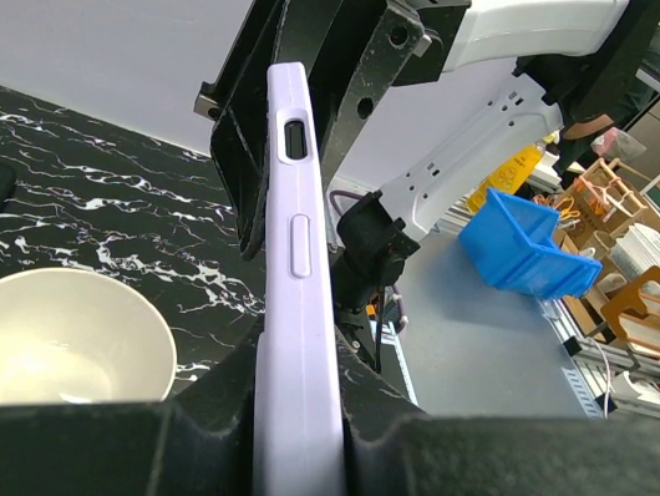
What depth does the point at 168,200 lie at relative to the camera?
2.036 feet

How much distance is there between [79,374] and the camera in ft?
1.28

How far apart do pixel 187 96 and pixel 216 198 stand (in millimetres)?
181

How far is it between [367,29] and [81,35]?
0.59 meters

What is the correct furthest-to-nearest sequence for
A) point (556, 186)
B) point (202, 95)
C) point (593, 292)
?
point (593, 292), point (556, 186), point (202, 95)

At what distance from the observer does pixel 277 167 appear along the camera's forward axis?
113 millimetres

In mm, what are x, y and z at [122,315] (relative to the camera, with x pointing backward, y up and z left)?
(-400, -57, 175)

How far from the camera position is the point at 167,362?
37.3 cm

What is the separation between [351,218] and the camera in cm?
56.3

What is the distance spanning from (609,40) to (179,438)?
51.1 cm

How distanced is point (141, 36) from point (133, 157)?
173 millimetres

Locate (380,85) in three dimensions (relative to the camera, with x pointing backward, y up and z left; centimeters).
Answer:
(-22.3, 7.3, -2.2)

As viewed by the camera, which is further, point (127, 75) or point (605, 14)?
point (127, 75)

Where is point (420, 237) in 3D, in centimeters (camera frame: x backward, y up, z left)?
(-54.4, 1.1, -9.9)

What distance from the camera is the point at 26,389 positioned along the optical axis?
36.0cm

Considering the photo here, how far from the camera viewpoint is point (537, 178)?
56.13 inches

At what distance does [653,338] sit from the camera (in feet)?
7.70

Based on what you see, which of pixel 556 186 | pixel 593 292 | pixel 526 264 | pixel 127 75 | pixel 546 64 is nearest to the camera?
pixel 546 64

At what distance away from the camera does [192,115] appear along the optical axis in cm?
75.1

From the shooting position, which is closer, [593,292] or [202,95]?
[202,95]

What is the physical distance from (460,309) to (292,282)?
0.73 metres

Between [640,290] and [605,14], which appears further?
[640,290]

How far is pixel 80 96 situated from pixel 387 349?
0.55 metres
